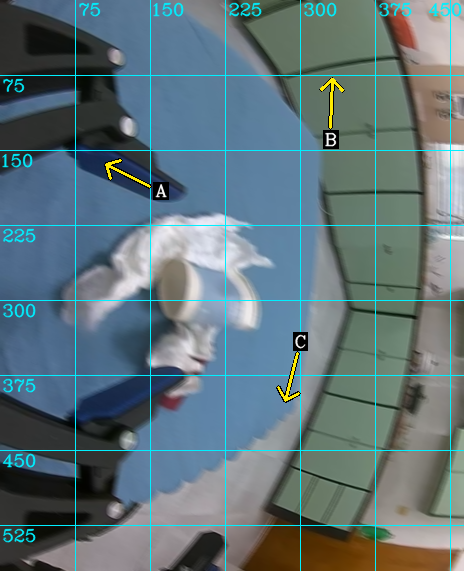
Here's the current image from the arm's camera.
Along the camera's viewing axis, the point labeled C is 17 in out.
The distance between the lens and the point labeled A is 3 in.
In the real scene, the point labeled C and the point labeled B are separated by 59 in, point to point.
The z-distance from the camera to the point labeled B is 40 in.
